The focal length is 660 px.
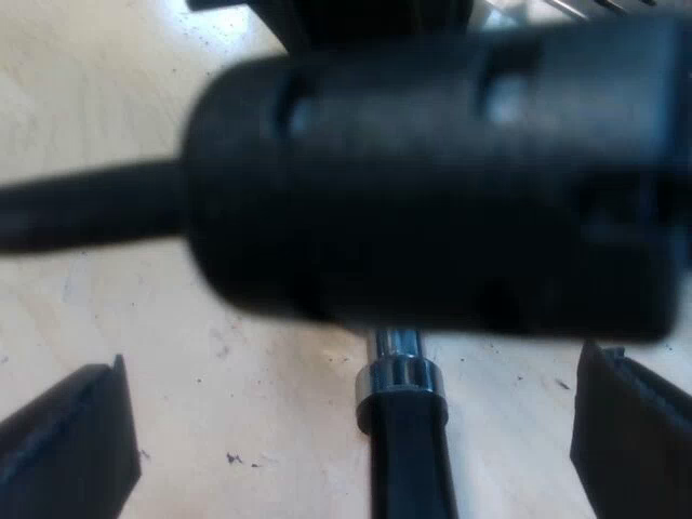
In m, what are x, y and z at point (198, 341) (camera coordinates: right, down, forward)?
(-0.051, 0.023, 0.216)

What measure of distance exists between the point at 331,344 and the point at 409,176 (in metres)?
0.135

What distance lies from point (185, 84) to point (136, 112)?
2.7 centimetres

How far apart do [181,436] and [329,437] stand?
4.4 cm

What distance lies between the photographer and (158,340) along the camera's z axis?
215 mm

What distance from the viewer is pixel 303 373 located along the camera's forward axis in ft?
0.691

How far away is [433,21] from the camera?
0.445ft

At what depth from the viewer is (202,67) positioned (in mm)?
306

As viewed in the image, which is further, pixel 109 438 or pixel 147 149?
pixel 147 149

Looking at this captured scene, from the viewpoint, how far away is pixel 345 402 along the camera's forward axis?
20.5cm

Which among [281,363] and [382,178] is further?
[281,363]

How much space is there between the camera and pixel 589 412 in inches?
4.17

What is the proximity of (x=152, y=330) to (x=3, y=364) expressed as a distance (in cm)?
4.5

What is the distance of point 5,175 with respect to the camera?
0.843 feet

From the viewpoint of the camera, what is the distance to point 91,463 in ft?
0.297

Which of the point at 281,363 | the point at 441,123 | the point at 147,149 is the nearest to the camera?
the point at 441,123

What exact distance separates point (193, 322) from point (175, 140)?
0.092 meters

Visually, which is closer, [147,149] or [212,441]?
[212,441]

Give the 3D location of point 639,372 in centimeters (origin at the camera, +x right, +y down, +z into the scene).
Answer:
(4.1, 1.5, 9.5)

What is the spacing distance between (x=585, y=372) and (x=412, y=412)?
7.5 cm

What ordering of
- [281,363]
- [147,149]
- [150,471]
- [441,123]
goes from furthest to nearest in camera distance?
1. [147,149]
2. [281,363]
3. [150,471]
4. [441,123]

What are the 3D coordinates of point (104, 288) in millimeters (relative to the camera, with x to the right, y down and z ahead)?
(-86, 6, 227)

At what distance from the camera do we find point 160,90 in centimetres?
29.4
